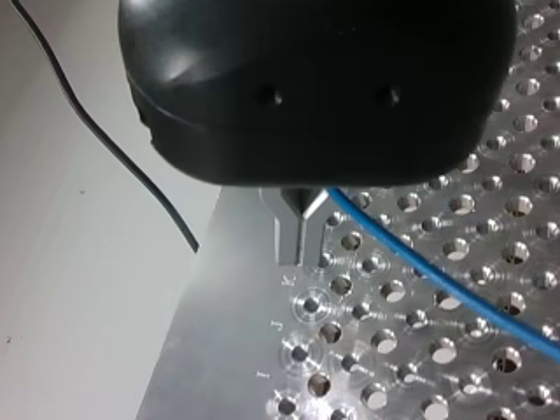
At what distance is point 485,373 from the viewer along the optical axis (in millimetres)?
178

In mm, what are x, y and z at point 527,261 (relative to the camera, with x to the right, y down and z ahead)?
(88, 19, 193)

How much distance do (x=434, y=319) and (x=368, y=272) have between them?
0.032 meters

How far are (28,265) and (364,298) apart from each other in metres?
1.198

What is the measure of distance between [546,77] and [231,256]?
0.505ft

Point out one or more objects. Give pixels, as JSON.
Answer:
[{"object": "cable", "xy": [461, 296]}]

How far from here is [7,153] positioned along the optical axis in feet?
4.878

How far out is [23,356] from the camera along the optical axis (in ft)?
3.582

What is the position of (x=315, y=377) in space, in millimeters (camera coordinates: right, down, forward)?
(13, 62, 196)

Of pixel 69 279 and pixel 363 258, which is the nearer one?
pixel 363 258

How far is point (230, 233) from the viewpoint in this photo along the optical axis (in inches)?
9.60

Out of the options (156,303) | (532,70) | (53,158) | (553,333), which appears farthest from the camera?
(53,158)

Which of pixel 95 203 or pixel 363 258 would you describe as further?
pixel 95 203

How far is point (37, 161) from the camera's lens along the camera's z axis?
1.420m

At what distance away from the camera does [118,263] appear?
3.725 ft

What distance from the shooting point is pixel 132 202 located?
3.985ft

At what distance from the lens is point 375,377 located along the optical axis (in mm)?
189

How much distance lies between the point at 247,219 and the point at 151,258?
0.906m
